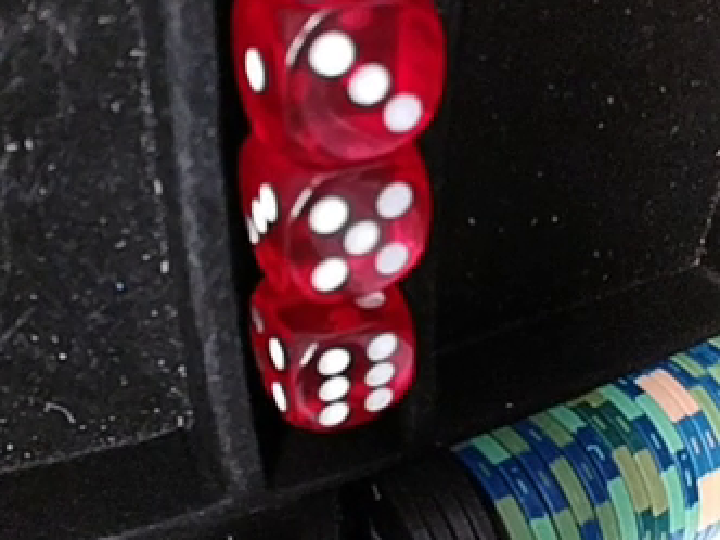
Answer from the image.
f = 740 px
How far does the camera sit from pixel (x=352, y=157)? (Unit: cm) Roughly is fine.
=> Roughly 7 centimeters from the viewpoint.
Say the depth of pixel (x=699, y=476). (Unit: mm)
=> Approximately 106 millimeters.
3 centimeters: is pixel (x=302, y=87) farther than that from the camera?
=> Yes.
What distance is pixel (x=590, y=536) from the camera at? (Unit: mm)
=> Approximately 98 millimeters.
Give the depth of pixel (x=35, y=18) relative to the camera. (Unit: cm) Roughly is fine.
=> The camera is 6 centimeters from pixel (x=35, y=18).
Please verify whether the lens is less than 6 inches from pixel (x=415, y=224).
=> Yes.
